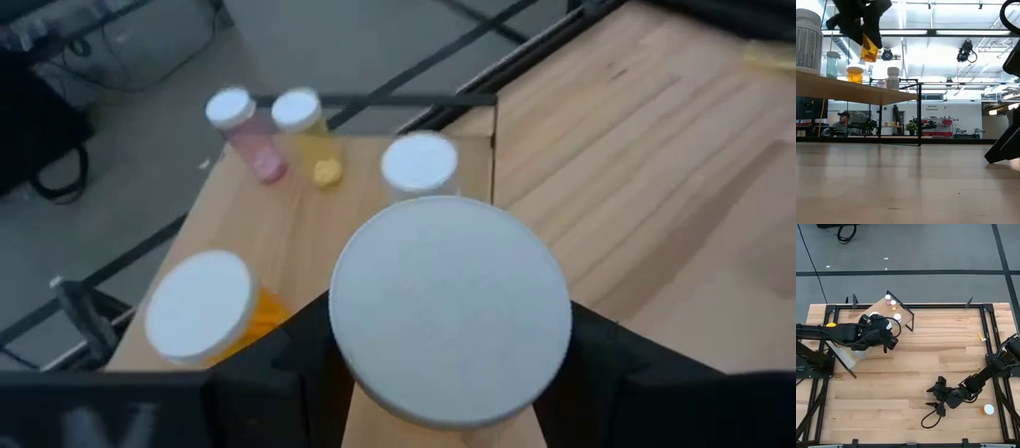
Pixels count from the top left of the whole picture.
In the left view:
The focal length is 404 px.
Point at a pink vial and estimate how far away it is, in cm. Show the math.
Position in the image: (239, 125)
Edge pixels: (219, 93), (284, 171)
Size in the image = √((284 - 219)² + (171 - 93)²) = 102 px
True size ≈ 6.3 cm
Depth = focal length · true size / size in the image = 404 · 6.3 / 102 = 25.0 cm
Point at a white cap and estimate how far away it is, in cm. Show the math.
Position in the image: (449, 310)
Edge pixels: (329, 312), (571, 312)
Size in the image = 571 - 329 = 242 px
True size ≈ 4.4 cm
Depth = focal length · true size / size in the image = 404 · 4.4 / 242 = 7.3 cm
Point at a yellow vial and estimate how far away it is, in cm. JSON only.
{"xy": [302, 125], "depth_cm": 21.8}
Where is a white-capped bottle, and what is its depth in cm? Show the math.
Position in the image: (418, 162)
Edge pixels: (381, 168), (457, 161)
Size in the image = √((457 - 381)² + (168 - 161)²) = 76 px
True size ≈ 3.3 cm
Depth = focal length · true size / size in the image = 404 · 3.3 / 76 = 17.5 cm
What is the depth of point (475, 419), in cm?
6.6
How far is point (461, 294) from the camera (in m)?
0.074
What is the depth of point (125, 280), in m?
1.413
